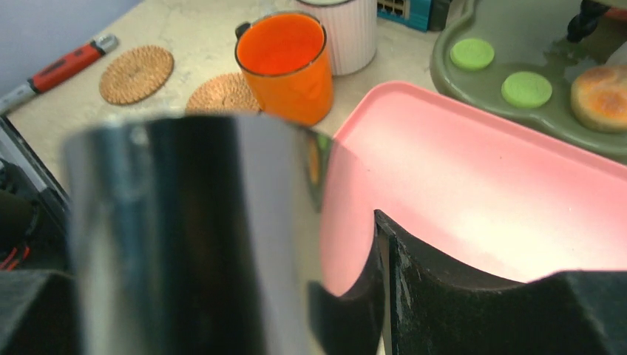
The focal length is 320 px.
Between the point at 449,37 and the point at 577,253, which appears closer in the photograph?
the point at 577,253

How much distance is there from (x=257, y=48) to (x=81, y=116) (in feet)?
0.92

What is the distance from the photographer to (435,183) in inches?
11.73

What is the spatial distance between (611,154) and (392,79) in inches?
8.42

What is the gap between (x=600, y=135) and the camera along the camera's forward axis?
0.930ft

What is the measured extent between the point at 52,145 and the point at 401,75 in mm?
445

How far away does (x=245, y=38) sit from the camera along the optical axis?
0.31m

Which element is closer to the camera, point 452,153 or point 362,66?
point 452,153

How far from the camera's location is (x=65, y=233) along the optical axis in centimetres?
33.6

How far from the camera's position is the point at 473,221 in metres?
0.28

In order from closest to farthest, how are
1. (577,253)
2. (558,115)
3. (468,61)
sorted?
1. (577,253)
2. (558,115)
3. (468,61)

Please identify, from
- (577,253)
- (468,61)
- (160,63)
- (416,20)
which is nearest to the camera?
(577,253)

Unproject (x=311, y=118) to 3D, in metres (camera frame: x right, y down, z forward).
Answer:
(-0.009, -0.068, 0.341)

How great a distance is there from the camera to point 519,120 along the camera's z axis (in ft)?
1.00

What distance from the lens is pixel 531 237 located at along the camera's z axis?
262 mm

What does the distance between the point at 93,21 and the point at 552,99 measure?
26.47 inches

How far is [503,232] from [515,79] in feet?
0.54

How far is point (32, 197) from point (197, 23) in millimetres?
316

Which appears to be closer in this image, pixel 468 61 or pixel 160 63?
pixel 468 61

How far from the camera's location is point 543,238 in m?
0.26

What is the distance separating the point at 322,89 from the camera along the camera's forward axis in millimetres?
319

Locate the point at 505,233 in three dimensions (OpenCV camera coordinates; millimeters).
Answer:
(156, 42, 267)

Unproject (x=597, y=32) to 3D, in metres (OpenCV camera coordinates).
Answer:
(0.295, -0.160, 0.338)
